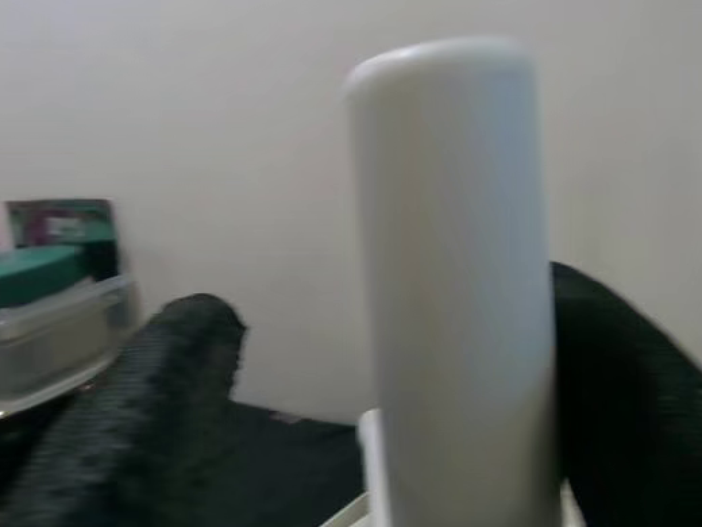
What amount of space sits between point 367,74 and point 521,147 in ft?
0.074

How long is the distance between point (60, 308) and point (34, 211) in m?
0.255

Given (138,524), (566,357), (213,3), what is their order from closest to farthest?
1. (138,524)
2. (566,357)
3. (213,3)

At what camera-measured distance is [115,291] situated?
0.959 metres

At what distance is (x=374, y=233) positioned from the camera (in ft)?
0.252

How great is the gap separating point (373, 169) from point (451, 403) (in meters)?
0.033

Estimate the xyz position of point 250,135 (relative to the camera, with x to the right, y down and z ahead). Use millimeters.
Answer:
(-149, -189, 808)

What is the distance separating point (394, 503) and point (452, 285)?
3.5cm

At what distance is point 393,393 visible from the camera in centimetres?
7.7

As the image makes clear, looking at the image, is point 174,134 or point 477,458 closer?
point 477,458

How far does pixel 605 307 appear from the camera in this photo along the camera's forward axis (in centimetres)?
7.7

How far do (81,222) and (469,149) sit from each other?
103.3cm

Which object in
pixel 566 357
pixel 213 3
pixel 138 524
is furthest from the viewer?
pixel 213 3

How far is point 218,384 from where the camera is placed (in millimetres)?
79

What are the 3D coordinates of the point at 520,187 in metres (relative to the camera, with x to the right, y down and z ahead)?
(0.022, -0.010, 0.073)

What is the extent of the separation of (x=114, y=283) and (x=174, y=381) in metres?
0.980

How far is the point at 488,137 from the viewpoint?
0.070 m

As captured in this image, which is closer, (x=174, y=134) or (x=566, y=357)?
(x=566, y=357)

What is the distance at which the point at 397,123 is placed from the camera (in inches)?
2.79

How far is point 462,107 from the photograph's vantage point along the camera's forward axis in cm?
6.9

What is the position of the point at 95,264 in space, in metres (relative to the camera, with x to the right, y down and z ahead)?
(-0.455, 0.001, 0.962)

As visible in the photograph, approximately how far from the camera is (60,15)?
2.877 ft
